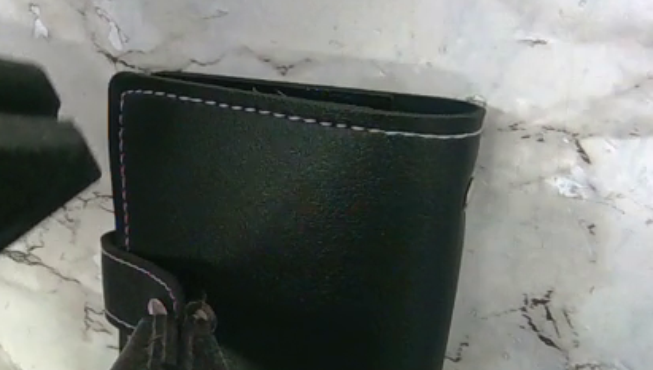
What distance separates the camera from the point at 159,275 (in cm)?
15.2

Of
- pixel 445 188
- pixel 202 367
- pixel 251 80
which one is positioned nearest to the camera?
pixel 202 367

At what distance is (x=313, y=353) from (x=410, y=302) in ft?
0.081

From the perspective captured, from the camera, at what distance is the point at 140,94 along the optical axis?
0.472 feet

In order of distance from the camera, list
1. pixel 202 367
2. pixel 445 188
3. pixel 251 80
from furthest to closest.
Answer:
pixel 251 80 → pixel 445 188 → pixel 202 367

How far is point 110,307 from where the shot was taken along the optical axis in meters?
0.164

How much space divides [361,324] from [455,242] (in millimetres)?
24

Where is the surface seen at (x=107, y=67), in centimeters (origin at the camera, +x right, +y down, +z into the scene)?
(-5.3, -2.9, 16.4)

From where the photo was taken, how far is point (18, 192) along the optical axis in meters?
0.114

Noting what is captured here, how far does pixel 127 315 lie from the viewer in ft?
0.527

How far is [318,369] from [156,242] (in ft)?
0.151

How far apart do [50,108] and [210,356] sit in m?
0.063

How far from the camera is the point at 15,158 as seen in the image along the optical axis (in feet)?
0.358

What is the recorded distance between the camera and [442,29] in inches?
5.38

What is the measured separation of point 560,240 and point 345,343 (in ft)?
0.150

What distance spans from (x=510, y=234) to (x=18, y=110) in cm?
10.1

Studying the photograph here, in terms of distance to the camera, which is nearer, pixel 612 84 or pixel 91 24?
pixel 612 84

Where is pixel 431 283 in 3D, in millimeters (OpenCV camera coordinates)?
(19, 19, 137)

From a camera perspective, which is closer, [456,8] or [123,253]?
[456,8]

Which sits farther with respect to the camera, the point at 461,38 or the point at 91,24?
the point at 91,24

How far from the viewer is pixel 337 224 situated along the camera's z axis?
13.5cm

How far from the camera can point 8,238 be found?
4.70 inches

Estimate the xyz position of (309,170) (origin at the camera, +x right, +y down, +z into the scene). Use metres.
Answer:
(-0.004, -0.003, 0.134)
